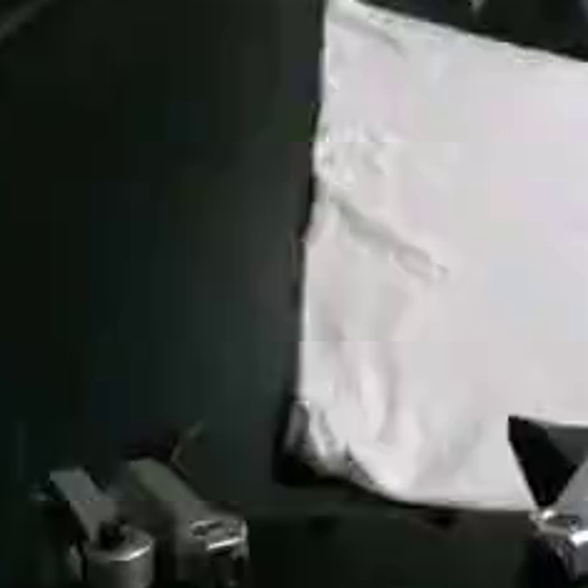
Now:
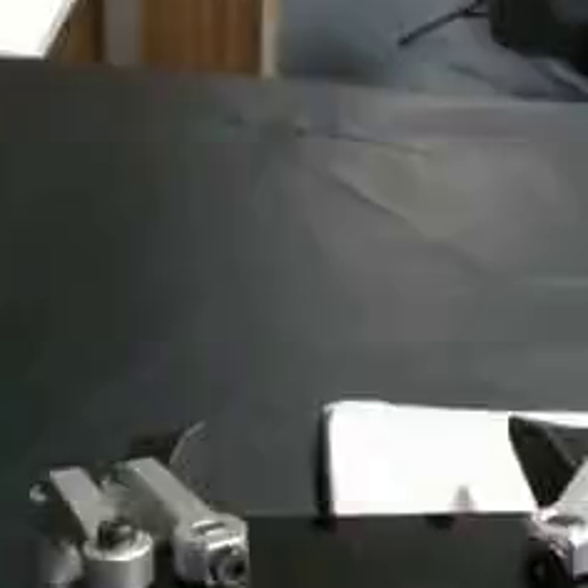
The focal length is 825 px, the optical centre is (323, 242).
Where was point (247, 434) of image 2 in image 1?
[264, 98]
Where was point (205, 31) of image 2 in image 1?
hidden
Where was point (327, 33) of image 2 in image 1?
hidden
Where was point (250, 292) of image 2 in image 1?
[271, 58]
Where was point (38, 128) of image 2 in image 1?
out of view
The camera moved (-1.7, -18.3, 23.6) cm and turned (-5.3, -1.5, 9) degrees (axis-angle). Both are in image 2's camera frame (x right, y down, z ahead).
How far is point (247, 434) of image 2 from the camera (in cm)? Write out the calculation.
Same point in image 1: (264, 98)
Lens distortion: small
With the camera's turn undone = (264, 98) rotated by (5.3, 1.5, -9) degrees = (256, 28)
Disparity in y = 28 - 434 = -406 px
Pixels from centre = 28 - 242 = -214 px
Depth = (focal length × move down - pixels from centre × move ahead) / disparity = (825 × (-18.3) - (-214) × 23.6) / (-406) = (-15097.5 - (-5050.4)) / (-406) = -10047.1 / (-406) = 24.7 cm
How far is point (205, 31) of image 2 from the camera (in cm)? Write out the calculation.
Same point in image 1: hidden, so can't triangulate
Depth by eye ≈ 95.6 cm
